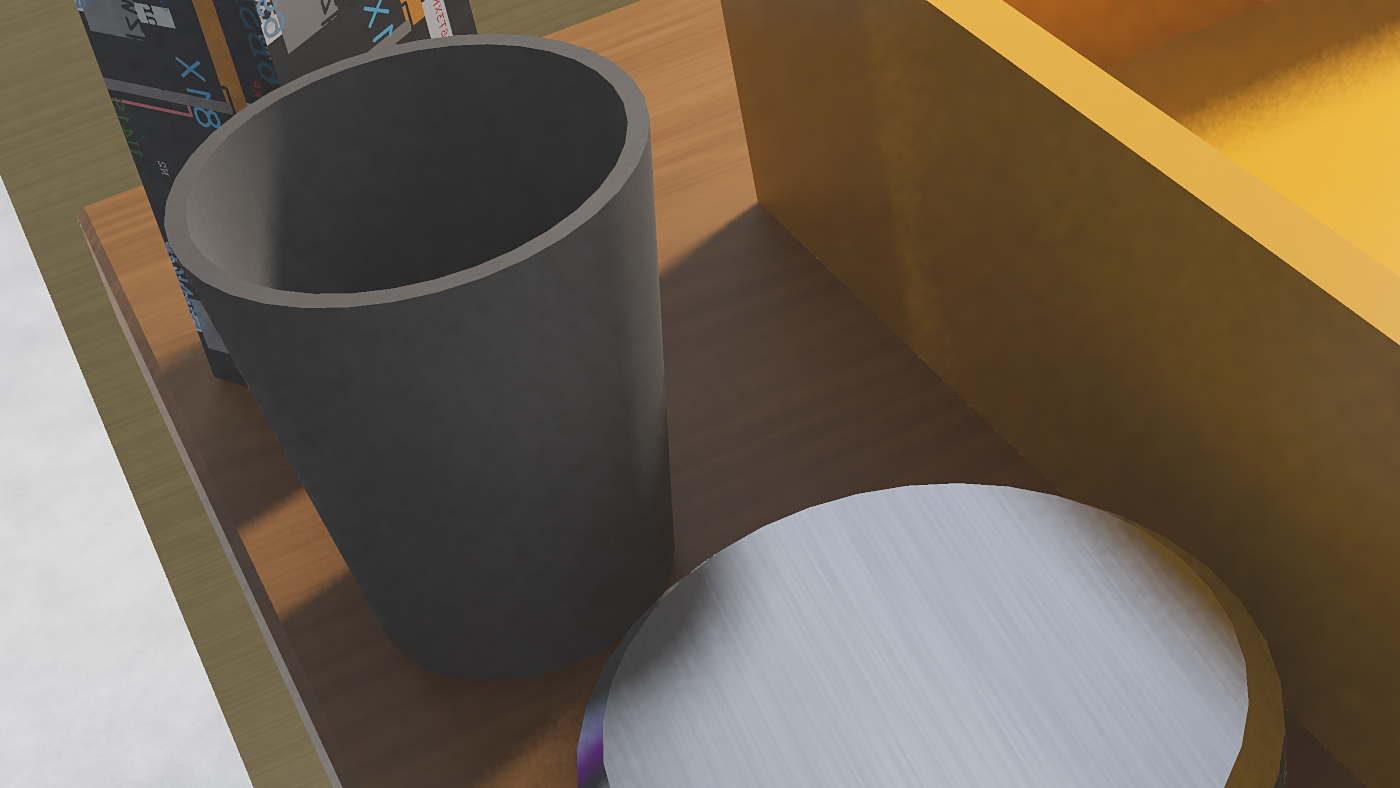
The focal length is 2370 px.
The nearer to the camera, of the surface at x=349, y=487 and the surface at x=113, y=84, is the surface at x=349, y=487.
The actual distance between the cup at x=468, y=380 and the surface at x=1250, y=698 is close to 105 mm.
Relative to the camera, the cup at x=468, y=380 sits at a depth of 306 mm.
From the look of it, the surface at x=1394, y=652 is 285 mm from the camera.
From where the picture was taken, the surface at x=911, y=483 is about 368 mm away.
Straight-line distance, the surface at x=893, y=574 to the surface at x=1394, y=652: 61 mm.
